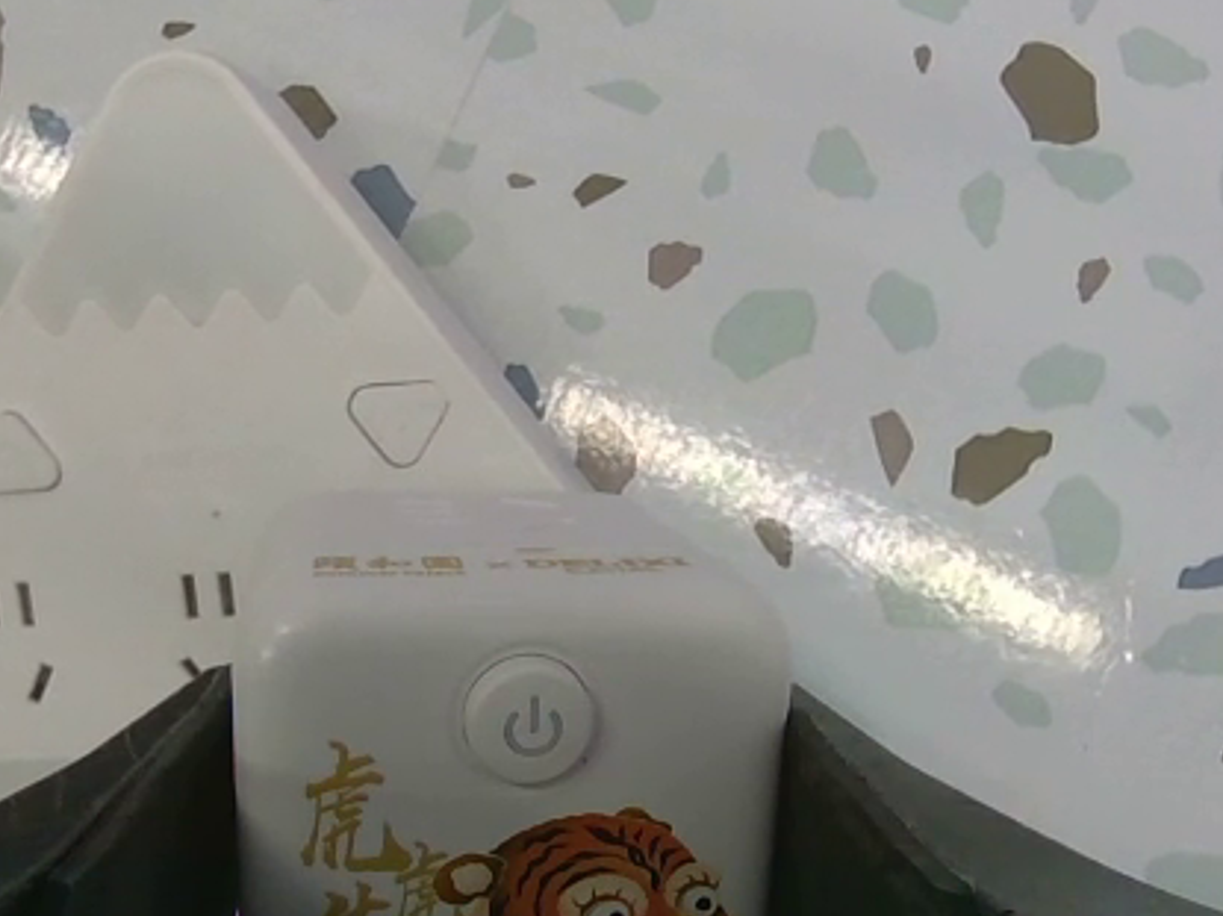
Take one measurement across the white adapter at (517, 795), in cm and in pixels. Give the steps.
Actual size ≈ 5.4 cm
Endpoints: (237, 795), (773, 795)
Apparent size = 773 - 237 = 536 px
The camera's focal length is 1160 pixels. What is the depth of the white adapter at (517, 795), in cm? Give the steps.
Distance = focal length * actual size / apparent size = 1160 * 5.4 / 536 = 11.7 cm
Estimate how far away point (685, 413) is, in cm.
22.3
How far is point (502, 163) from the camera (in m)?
0.226
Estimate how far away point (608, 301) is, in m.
0.224
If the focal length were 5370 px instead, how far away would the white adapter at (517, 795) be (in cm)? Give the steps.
Distance = focal length * actual size / apparent size = 5370 * 5.4 / 536 = 54.1 cm
